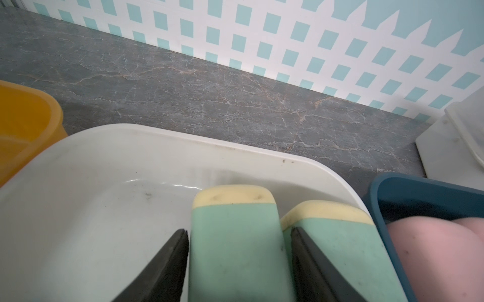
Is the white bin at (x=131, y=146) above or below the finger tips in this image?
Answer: The white bin at (x=131, y=146) appears above the finger tips in the image.
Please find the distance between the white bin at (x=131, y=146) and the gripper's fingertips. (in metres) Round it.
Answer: 0.12 m away.
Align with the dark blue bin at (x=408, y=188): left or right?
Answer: The answer is right.
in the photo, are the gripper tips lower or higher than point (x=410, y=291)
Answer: In the photo, the gripper tips appear higher than point (x=410, y=291).
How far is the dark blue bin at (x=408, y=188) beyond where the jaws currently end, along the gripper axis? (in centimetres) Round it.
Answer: Estimated 8 cm.
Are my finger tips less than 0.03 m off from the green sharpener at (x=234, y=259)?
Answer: yes
